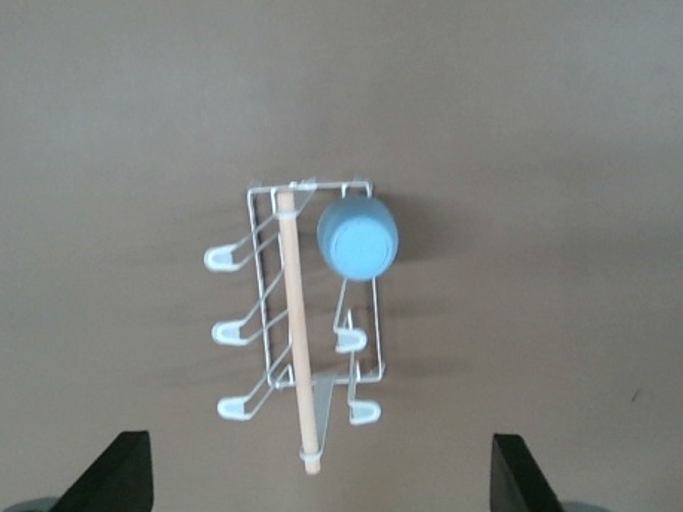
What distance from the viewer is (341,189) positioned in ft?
2.060

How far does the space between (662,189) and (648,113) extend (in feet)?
0.274

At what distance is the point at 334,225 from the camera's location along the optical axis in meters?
0.488

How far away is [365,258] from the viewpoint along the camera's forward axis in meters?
0.478

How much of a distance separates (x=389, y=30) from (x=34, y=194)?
0.429 m

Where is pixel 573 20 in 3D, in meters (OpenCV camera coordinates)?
(0.237, -0.241, 0.576)

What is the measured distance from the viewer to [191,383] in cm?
69.3

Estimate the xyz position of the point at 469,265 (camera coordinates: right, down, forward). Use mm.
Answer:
(143, 11, 641)

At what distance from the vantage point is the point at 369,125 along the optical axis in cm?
61.2

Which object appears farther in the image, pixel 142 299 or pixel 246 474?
pixel 246 474

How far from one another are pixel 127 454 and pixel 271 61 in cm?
52.9

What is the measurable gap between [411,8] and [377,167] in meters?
0.165

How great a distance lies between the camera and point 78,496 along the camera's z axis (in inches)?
4.62

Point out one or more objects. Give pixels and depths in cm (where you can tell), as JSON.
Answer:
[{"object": "light-blue cup", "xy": [359, 234], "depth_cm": 47.4}, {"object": "white wire cup holder", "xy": [222, 259]}]

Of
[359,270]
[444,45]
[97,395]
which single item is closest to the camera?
[359,270]

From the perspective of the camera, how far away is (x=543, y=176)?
614 mm

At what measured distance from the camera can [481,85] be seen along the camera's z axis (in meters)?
0.596

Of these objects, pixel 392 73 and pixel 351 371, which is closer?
pixel 392 73
